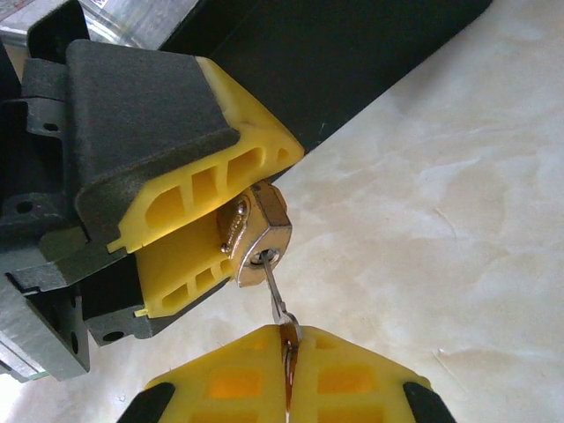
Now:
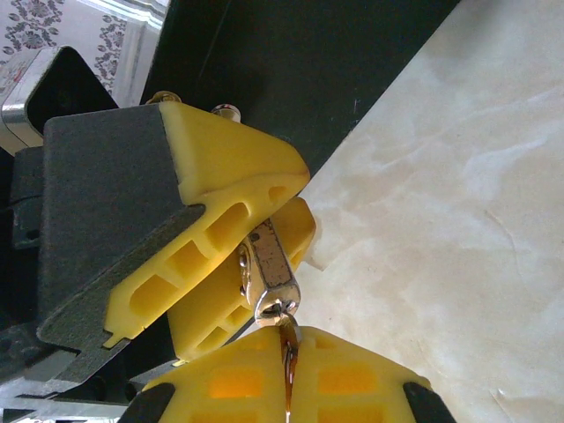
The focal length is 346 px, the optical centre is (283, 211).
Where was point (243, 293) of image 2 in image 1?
[225, 247]
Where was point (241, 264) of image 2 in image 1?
[239, 212]
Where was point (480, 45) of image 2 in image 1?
[435, 91]
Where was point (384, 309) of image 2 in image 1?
[338, 294]
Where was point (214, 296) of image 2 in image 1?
[197, 248]
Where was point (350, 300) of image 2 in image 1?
[303, 290]
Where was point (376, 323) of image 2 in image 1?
[329, 308]
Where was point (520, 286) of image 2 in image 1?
[459, 264]
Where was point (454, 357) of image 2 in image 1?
[402, 328]
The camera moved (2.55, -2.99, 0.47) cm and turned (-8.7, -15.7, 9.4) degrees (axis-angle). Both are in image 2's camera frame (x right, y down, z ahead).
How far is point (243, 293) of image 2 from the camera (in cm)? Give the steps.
Match in image 1: (225, 247)
Lens distortion: small
With the camera's turn undone = (225, 247) rotated by (8.7, 15.7, -9.4) degrees = (323, 195)
Disparity in y = 195 - 293 = -98 px
Pixels from centre = 195 - 211 = -16 px
Depth = (focal length * move down - pixels from centre * move ahead) / disparity = (346 * (-2.99) - (-16) * 0.47) / (-98) = (-1034.54 - (-7.52)) / (-98) = -1027.02 / (-98) = 10.5 cm
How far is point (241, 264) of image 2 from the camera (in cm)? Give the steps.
Match in image 1: (239, 212)
Lens distortion: small
With the camera's turn undone = (239, 212) rotated by (8.7, 15.7, -9.4) degrees = (331, 158)
Disparity in y = 158 - 264 = -106 px
Pixels from centre = 158 - 211 = -53 px
Depth = (focal length * move down - pixels from centre * move ahead) / disparity = (346 * (-2.99) - (-53) * 0.47) / (-106) = (-1034.54 - (-24.91)) / (-106) = -1009.63 / (-106) = 9.5 cm
